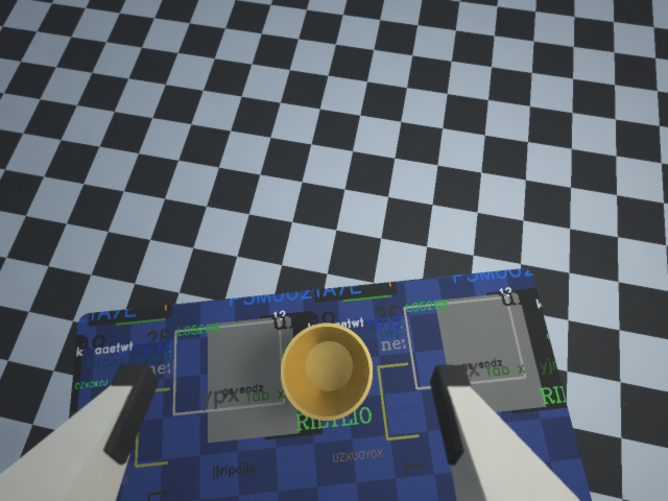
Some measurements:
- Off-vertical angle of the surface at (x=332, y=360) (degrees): 90 deg
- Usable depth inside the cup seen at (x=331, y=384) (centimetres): 6cm
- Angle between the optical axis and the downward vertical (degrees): 15 deg
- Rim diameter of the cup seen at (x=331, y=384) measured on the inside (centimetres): 7cm
